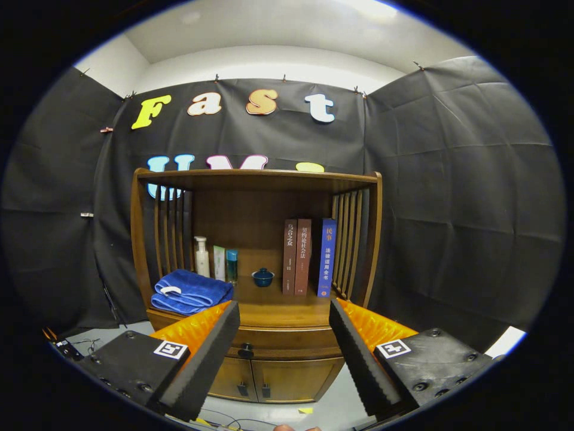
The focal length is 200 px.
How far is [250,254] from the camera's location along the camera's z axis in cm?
71.4

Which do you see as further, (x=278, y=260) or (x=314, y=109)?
(x=314, y=109)

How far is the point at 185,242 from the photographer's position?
0.657 m

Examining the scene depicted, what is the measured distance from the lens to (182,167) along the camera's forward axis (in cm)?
100.4

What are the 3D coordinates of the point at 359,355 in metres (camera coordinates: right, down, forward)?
(0.035, 0.077, 0.065)

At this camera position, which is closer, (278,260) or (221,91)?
(278,260)

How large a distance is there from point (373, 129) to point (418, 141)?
40.4 cm

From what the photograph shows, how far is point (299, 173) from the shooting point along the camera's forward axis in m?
0.373

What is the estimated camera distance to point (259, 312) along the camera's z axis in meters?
0.440

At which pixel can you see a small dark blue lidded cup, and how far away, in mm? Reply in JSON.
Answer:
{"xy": [262, 277], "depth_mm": 600}

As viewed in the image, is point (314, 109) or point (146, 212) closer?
point (146, 212)

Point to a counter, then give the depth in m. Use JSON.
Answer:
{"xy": [281, 311], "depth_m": 0.452}

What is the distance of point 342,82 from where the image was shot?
1135 millimetres

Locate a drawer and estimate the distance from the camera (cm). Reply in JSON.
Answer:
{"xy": [281, 344], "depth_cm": 35.5}

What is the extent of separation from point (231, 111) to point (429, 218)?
128.2cm

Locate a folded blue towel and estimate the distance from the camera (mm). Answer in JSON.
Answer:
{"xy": [189, 291], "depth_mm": 414}

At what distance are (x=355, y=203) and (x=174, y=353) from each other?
516 millimetres

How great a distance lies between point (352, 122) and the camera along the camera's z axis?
3.734ft

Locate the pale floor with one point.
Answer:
(341,407)

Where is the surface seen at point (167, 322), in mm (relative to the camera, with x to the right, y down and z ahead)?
(-294, 294, 340)

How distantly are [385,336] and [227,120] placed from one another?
1284mm

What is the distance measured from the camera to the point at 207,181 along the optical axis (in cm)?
44.4
